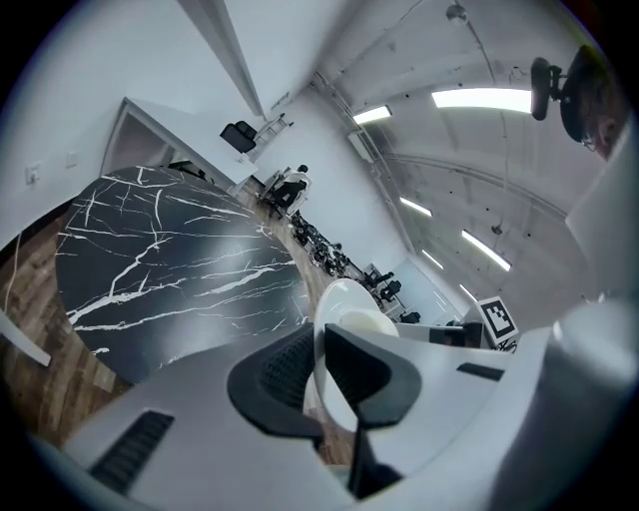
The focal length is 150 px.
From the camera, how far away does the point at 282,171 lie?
12.845ft

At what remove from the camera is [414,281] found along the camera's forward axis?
19.287 feet

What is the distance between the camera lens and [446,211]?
364.0 cm

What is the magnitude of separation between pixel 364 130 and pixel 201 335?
14.853 ft

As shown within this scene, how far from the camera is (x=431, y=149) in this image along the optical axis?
7.586 feet

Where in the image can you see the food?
(368, 322)

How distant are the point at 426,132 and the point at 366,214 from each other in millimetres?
3433

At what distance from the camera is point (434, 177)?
3113 mm

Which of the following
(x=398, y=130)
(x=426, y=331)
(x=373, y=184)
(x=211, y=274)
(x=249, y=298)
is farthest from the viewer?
(x=373, y=184)

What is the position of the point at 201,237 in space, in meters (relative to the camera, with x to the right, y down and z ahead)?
(-0.338, -0.044, 0.373)

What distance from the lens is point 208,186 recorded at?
0.558m

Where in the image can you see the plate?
(343,299)

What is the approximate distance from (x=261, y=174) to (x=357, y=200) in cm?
323.1

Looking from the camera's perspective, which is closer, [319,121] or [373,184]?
[319,121]

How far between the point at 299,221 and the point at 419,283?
18.560 feet

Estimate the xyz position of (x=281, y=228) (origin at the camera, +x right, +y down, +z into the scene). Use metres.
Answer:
(-0.756, -0.503, 3.036)

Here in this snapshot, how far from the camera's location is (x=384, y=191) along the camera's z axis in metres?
4.613

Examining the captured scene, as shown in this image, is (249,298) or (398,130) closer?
(249,298)

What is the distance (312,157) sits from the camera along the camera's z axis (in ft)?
12.838
